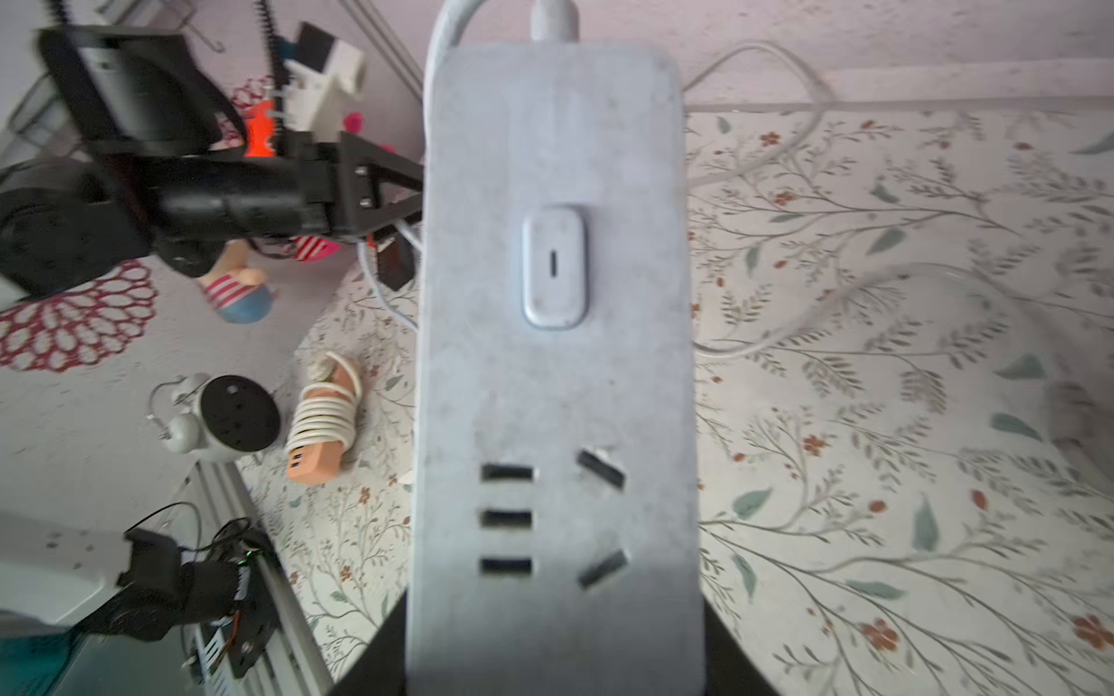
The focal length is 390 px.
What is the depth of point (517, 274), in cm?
6.5
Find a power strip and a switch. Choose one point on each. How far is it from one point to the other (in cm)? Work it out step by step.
Power strip: at (554, 583), depth ≈ 5.9 cm
Switch: at (554, 238), depth ≈ 6.5 cm
Offset in the image plane ≈ 5.0 cm
Depth offset = 6.5 − 5.9 = 0.6 cm
Distance = √(offset in the image plane² + depth offset²) = √(5.0² + 0.6²) = 5.0 cm
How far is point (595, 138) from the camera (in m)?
0.069
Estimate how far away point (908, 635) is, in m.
0.228
